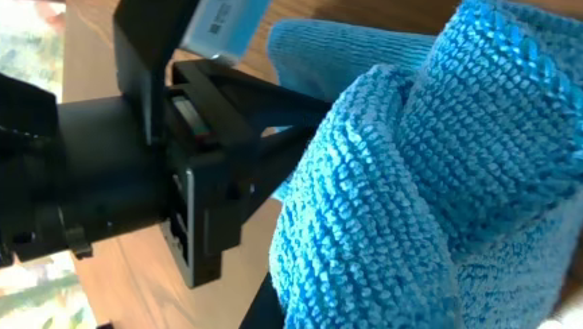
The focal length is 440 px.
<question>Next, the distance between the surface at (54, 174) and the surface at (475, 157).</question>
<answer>5.2 inches</answer>
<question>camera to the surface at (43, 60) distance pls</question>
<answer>39.3 inches</answer>
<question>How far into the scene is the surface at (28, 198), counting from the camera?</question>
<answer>5.7 inches</answer>
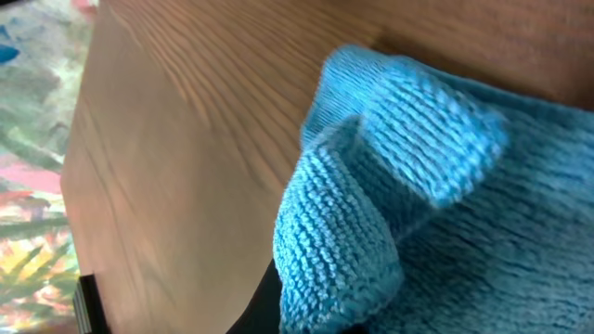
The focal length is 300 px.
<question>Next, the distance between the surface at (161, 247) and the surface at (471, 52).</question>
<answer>13.8 inches</answer>
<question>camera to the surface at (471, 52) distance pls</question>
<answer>5.6 inches</answer>
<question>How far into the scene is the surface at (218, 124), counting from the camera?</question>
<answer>11.1 inches</answer>
